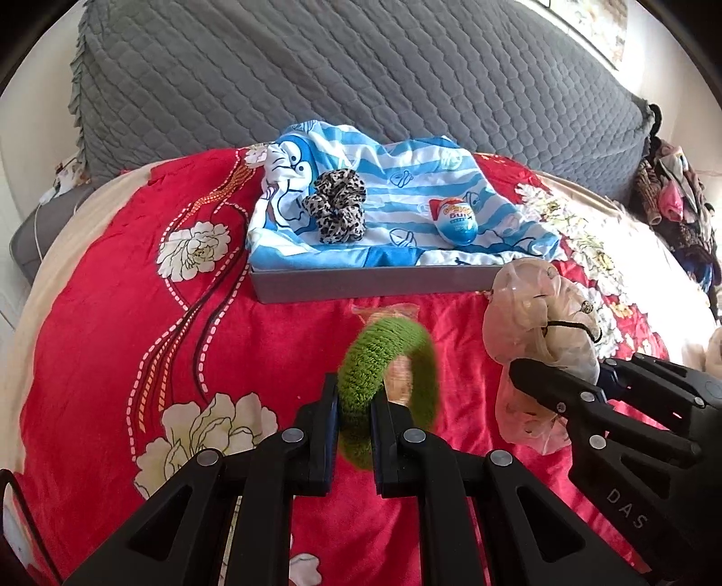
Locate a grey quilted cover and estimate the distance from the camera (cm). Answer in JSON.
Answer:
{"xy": [361, 81], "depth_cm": 45.6}

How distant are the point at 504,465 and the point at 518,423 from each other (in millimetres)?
78

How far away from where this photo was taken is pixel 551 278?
0.395 ft

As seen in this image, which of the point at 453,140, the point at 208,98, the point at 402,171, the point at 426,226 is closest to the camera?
the point at 426,226

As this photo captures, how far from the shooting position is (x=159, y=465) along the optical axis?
0.439 feet

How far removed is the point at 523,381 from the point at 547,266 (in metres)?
0.064

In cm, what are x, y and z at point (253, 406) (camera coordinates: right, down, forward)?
(-7.7, 7.2, 18.7)

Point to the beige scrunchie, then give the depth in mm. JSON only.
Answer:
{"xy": [523, 307], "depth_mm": 116}

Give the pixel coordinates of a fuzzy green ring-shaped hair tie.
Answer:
(361, 360)

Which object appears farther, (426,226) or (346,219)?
(426,226)

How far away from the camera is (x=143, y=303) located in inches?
8.34

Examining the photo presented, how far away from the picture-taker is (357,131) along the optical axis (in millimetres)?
338

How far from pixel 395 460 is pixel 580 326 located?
0.104 metres

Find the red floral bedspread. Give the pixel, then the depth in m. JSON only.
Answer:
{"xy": [136, 316], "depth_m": 0.202}

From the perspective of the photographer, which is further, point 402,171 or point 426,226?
point 402,171

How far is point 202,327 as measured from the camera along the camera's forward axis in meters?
0.213

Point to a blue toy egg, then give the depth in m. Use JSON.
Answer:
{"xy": [456, 221], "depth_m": 0.275}

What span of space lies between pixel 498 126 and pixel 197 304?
31.37 inches

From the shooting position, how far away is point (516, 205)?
389mm

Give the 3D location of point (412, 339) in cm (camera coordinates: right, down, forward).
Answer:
(2.5, 1.4, 12.3)

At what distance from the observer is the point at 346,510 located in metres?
0.141

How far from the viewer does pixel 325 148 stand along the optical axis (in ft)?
1.049

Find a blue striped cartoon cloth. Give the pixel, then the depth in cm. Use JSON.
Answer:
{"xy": [405, 180], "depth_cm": 37.4}
